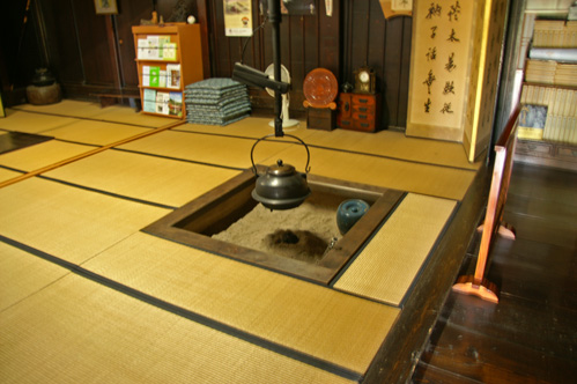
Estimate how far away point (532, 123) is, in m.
3.844
